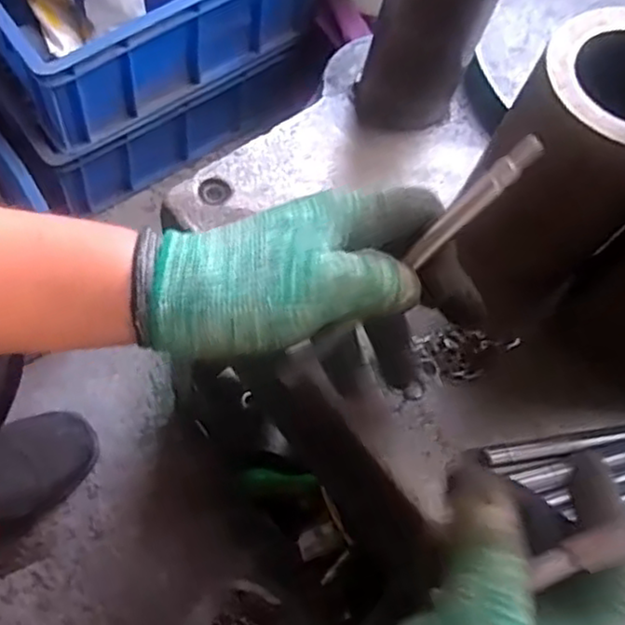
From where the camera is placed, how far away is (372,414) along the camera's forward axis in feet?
1.357

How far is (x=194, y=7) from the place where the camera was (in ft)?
2.468

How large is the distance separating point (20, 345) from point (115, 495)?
1.698ft

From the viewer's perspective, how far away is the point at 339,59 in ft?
1.693

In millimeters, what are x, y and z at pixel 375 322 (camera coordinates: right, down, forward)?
(28, 5, 348)

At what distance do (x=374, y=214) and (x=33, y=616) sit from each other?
0.642 meters

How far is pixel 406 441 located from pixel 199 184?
0.210 metres

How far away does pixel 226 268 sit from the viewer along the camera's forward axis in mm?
299

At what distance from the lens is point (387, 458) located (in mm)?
404

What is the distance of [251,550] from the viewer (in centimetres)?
78.8

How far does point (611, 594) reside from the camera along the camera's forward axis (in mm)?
270

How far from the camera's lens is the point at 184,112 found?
88.2cm

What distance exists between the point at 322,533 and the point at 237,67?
22.77 inches

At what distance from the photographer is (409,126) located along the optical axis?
1.622ft

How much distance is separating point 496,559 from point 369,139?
31.7 cm

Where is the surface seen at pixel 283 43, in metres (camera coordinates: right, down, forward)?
(-0.043, -0.346, 0.895)

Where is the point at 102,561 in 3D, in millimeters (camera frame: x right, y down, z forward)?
(-238, 279, 753)

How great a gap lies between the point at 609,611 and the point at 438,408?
6.37 inches
